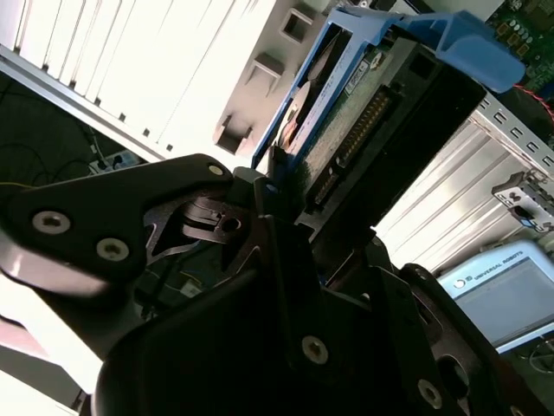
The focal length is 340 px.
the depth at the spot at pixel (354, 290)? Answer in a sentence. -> Relative to the camera, the spot at pixel (354, 290) sits at a depth of 4 in.
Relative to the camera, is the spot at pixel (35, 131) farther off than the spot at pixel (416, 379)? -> yes
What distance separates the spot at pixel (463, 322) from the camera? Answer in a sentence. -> The spot at pixel (463, 322) has a depth from the camera of 4 in.
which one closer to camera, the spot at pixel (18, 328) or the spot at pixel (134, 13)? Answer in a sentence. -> Of the spot at pixel (18, 328) and the spot at pixel (134, 13), the lower depth value goes to the spot at pixel (18, 328).
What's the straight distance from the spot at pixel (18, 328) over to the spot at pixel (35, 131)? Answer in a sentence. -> From the spot at pixel (18, 328) to the spot at pixel (35, 131) it is 67 in.
